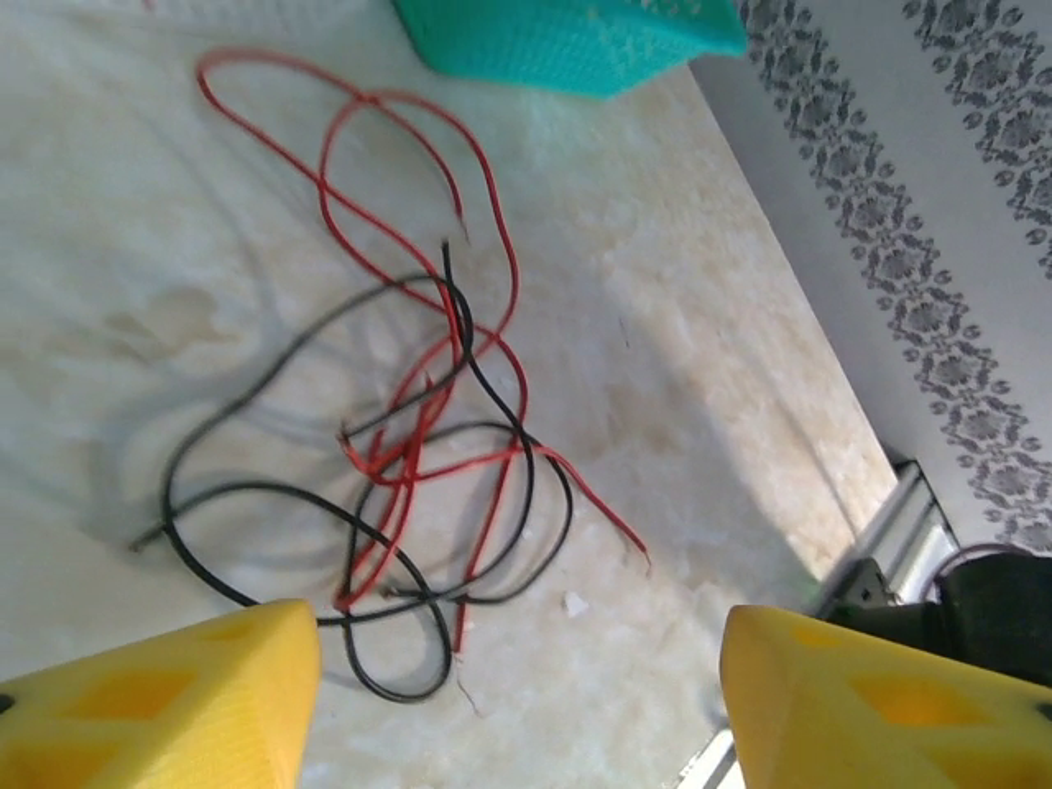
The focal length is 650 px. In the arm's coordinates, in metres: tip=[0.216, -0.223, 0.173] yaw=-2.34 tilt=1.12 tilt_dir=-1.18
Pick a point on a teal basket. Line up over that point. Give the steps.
Teal basket: pixel (597, 48)
Spot straight below the gripper: (195, 701)
Error right in the picture ~ 0.128 m
Error up in the picture ~ 0.373 m
Picture right, in the arm's axes = (cos(yaw), sin(yaw)) = (cos(-2.34), sin(-2.34)) = (-0.696, -0.718)
Picture up, in the arm's axes = (-sin(yaw), cos(yaw)) = (0.718, -0.696)
Move = error right * picture right + error up * picture up = 0.128 * (-0.696, -0.718) + 0.373 * (0.718, -0.696) = (0.179, -0.352) m
Goal = tip + move = (0.216, -0.223) + (0.179, -0.352) = (0.395, -0.575) m
Length of the move = sqrt(0.179**2 + (-0.352)**2) = 0.395 m
Lined up before the move (within 0.02 m)? 0.395 >= 0.02, so no
